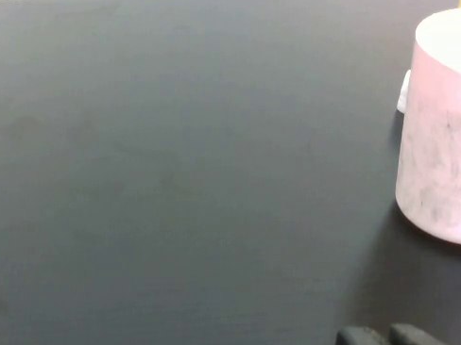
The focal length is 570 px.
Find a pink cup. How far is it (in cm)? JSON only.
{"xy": [429, 174], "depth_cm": 28.3}
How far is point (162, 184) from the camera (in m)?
0.327
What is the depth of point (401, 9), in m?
0.510
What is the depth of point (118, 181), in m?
0.332
